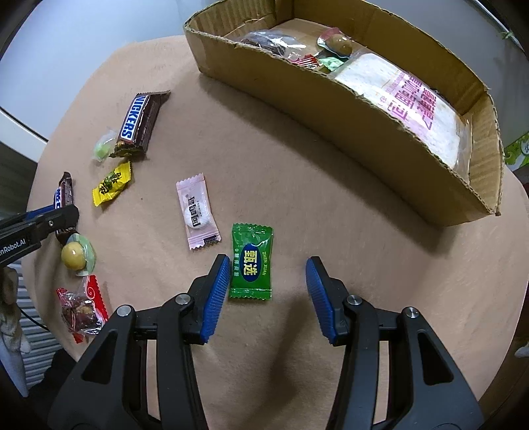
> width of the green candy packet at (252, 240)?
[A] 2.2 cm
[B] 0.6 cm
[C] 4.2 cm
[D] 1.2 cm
[A] 2.2 cm
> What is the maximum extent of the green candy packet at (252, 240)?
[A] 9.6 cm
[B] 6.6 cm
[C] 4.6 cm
[C] 4.6 cm
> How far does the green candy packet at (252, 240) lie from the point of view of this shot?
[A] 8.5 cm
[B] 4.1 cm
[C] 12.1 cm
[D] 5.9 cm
[C] 12.1 cm
